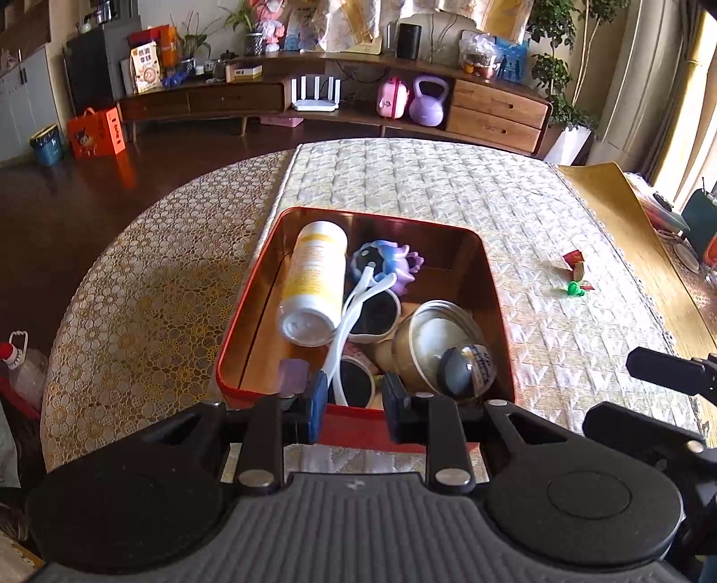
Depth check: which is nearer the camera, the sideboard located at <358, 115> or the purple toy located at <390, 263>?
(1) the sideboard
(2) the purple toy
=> (2)
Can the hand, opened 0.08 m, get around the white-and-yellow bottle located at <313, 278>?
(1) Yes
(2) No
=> (1)
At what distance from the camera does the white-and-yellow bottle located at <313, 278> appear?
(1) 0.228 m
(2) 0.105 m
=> (1)
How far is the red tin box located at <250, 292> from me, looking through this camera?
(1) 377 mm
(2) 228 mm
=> (2)
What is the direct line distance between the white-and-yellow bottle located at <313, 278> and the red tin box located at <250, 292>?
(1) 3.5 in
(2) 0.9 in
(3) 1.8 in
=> (3)
